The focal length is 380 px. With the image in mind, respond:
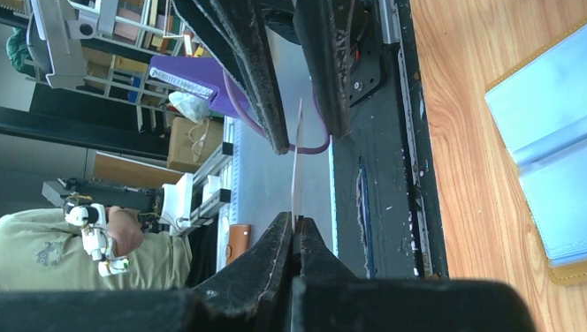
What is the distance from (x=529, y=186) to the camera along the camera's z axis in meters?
0.247

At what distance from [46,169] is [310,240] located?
5.070m

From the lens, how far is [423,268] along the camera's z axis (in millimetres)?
336

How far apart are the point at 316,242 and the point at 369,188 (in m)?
0.315

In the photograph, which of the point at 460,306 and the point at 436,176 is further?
the point at 436,176

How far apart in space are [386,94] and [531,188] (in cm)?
20.5

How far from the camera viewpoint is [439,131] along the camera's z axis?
341 mm

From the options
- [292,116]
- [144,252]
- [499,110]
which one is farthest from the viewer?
[144,252]

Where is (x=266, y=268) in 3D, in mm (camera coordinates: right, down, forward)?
(-6, 25, 91)

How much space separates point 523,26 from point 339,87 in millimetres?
233

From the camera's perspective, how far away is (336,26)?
123 mm

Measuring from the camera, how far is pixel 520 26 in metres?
0.286

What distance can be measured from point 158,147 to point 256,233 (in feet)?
15.228

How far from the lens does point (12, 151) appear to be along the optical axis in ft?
13.933

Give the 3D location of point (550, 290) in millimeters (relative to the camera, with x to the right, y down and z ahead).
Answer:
(166, 80, 233)

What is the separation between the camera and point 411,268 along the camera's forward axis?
1.125 ft

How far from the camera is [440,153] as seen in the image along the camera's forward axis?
1.098 feet

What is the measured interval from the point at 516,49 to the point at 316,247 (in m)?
0.269

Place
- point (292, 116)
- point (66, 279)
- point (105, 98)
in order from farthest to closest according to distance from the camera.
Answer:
1. point (105, 98)
2. point (66, 279)
3. point (292, 116)

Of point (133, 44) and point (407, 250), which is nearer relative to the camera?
point (407, 250)

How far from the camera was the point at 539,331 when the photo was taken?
234mm

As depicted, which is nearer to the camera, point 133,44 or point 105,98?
point 133,44

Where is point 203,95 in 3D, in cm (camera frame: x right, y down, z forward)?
(-19.1, -15.1, 83.0)
